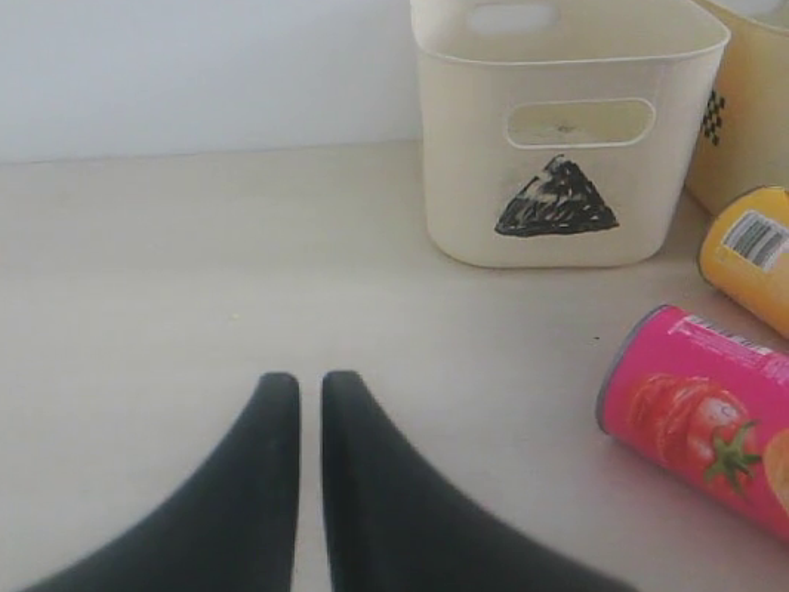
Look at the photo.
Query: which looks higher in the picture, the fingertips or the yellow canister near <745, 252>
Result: The yellow canister near <745, 252>.
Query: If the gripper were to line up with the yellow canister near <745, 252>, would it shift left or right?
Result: Right.
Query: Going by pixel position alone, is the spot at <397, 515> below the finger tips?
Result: Yes.
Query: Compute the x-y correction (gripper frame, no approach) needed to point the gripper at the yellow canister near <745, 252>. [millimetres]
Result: Right 218 millimetres, down 58 millimetres.
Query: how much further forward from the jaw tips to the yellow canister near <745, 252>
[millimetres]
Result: 251 millimetres.
